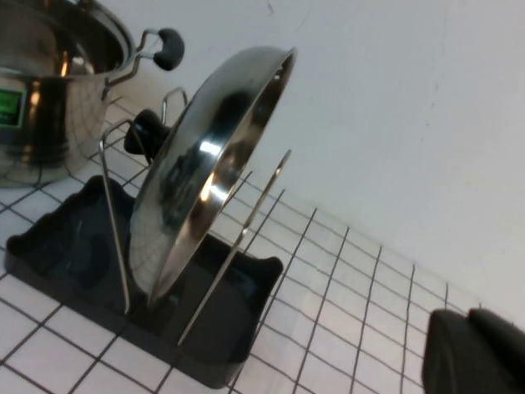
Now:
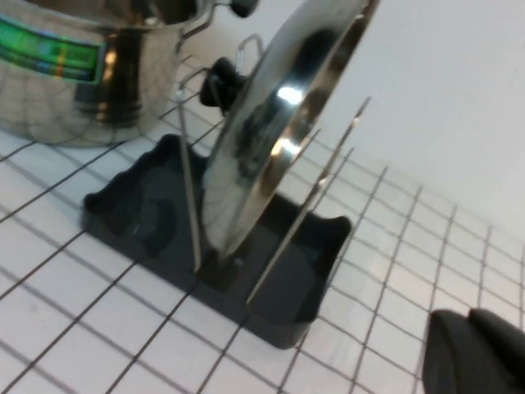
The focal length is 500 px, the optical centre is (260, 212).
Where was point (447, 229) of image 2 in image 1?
[375, 268]
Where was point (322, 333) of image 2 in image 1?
[255, 371]
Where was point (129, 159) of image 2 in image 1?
[56, 199]
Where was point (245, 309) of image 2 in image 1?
[177, 350]
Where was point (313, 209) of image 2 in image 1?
[246, 249]
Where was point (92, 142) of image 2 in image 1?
[17, 182]
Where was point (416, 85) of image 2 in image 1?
[341, 132]
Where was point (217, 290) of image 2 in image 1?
[148, 332]
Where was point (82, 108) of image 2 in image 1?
[5, 150]
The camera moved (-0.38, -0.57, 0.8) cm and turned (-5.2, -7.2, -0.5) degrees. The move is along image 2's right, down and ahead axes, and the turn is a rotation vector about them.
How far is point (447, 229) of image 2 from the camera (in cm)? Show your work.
Same point in image 1: (375, 268)
Lens distortion: small
Corrected for the turn = (375, 268) rotated by (5.2, 7.2, 0.5) degrees = (442, 225)
Parallax in x = 442 - 447 = -5 px, too small to triangulate
Estimated depth: about 59.3 cm
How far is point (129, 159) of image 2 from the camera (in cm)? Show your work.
Same point in image 1: (56, 199)
Lens distortion: small
Corrected for the turn = (56, 199) rotated by (5.2, 7.2, 0.5) degrees = (125, 153)
Parallax in y = 153 - 159 = -6 px, too small to triangulate
Estimated depth: about 48.3 cm
